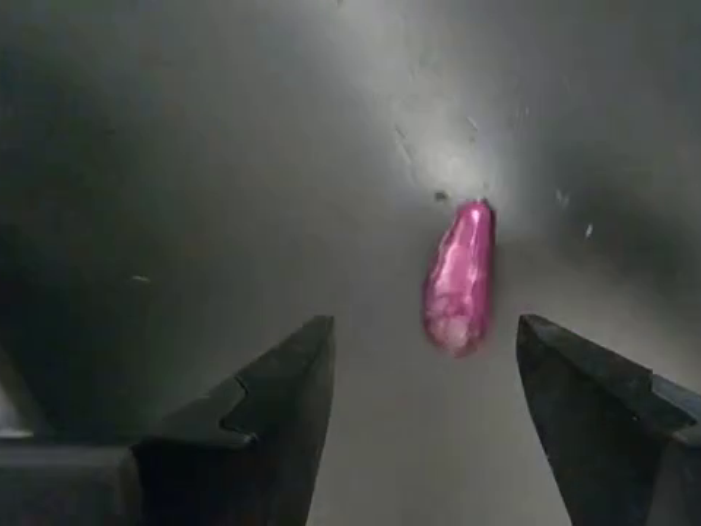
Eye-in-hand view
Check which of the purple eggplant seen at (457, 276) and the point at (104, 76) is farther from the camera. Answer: point at (104, 76)
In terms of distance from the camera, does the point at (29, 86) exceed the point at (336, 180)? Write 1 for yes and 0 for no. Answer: 1
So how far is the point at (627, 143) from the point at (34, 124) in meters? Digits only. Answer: 0.292
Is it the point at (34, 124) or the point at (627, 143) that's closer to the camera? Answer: point at (627, 143)
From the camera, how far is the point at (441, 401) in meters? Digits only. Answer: 0.198
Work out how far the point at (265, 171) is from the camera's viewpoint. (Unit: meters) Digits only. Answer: 0.216
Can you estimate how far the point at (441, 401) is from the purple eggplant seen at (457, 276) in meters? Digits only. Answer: 0.062
